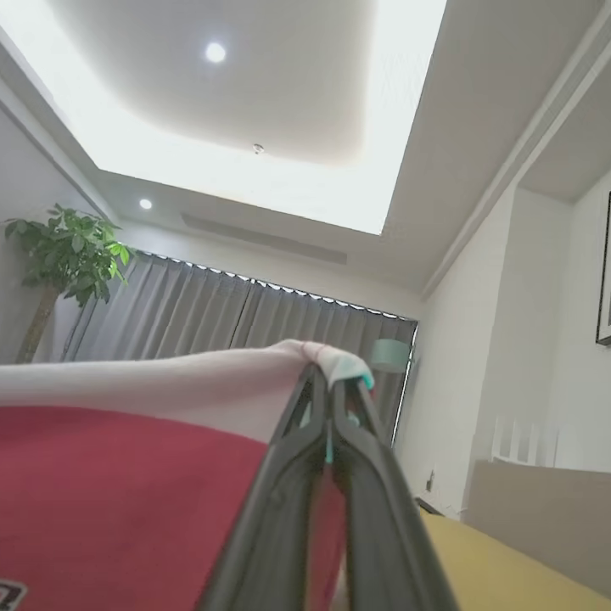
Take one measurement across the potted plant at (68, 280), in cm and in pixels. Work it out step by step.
Physical size: about 69.8 cm
Edge pixels: (25, 285), (122, 275)
Size in pixels = sqrt((122 - 25)^2 + (285 - 275)^2) = 98 px
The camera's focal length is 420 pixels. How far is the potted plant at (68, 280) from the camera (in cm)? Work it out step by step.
Depth = focal length * physical size / size in pixels = 420 * 69.8 / 98 = 299.1 cm
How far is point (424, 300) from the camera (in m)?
3.761
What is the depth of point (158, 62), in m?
2.268
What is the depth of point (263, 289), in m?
3.845
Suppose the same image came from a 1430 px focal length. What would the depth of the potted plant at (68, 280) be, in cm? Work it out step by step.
Depth = focal length * physical size / size in pixels = 1430 * 69.8 / 98 = 1018.5 cm
